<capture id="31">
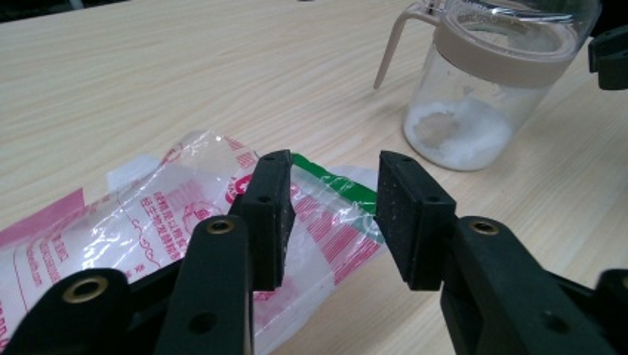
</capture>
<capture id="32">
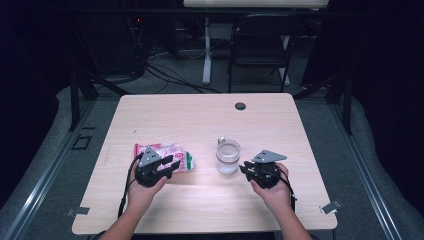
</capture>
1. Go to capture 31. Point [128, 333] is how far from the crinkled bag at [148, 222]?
97 mm
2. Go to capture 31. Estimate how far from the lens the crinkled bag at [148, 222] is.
144 mm
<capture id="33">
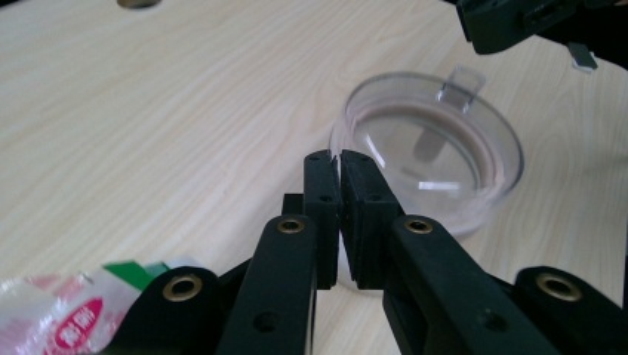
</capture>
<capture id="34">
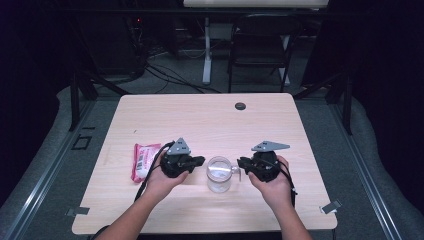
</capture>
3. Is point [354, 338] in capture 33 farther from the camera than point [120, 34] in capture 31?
nope
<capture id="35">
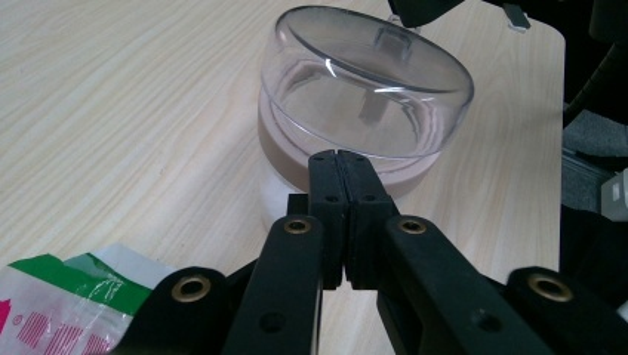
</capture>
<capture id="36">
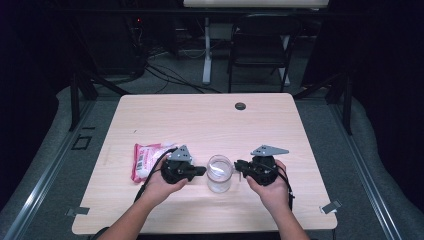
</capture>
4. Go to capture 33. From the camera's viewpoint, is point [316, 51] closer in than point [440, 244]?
nope
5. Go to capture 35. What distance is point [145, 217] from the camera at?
193 mm
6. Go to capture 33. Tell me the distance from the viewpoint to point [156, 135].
256 mm
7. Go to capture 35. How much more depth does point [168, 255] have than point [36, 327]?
59 mm
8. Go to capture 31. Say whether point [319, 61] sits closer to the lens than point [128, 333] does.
nope
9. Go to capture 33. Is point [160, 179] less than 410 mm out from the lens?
yep
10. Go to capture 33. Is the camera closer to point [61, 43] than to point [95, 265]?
nope
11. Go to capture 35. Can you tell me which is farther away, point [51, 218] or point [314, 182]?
point [51, 218]
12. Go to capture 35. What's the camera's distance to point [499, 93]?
304 mm
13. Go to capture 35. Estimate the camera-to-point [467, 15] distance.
376 mm
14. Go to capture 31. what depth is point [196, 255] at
64 mm
